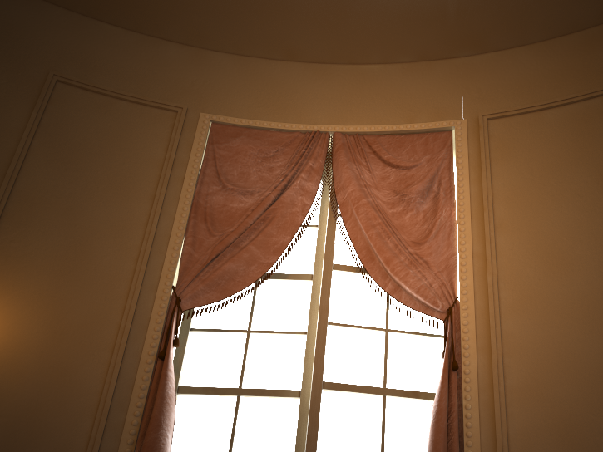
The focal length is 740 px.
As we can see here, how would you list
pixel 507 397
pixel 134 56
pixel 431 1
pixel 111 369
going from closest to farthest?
pixel 507 397 < pixel 111 369 < pixel 431 1 < pixel 134 56

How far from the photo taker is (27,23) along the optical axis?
160 inches

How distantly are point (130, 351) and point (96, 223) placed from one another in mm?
675

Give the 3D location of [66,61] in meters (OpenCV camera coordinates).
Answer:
(-1.22, -0.86, 4.03)

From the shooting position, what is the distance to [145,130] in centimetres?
393

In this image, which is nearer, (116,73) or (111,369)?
(111,369)

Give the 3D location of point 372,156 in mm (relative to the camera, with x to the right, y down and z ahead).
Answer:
(375, -368, 3897)

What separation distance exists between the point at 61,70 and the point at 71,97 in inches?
7.3

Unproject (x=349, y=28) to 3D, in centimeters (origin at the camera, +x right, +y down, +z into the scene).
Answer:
(27, -109, 410)

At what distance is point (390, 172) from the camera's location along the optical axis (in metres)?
3.80

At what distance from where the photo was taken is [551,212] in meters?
3.34

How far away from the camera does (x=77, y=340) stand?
3.22 m

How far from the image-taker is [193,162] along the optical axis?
385 cm

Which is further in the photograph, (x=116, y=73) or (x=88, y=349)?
(x=116, y=73)

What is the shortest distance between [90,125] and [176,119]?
427 millimetres

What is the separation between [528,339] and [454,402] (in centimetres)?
42

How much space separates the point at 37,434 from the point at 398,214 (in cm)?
185

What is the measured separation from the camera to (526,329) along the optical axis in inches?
120

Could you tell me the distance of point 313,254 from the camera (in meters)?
3.79

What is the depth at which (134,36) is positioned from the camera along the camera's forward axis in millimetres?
4282

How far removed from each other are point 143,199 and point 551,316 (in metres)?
2.00

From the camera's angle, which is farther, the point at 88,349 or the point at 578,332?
the point at 88,349

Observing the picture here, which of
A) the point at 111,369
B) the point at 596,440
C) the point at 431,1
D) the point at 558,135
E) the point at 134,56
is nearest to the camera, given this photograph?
the point at 596,440
